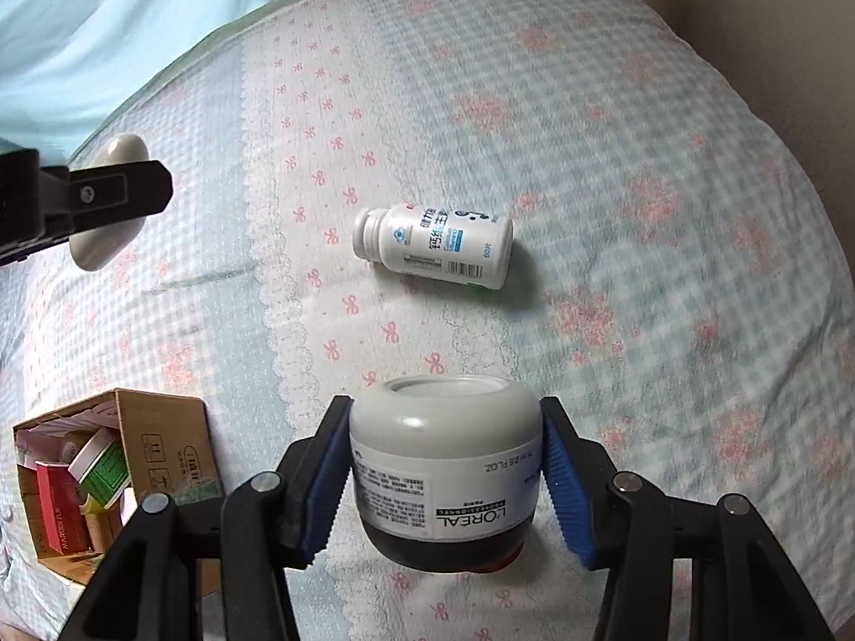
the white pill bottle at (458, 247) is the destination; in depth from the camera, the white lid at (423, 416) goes farther
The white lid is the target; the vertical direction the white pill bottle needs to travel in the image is down.
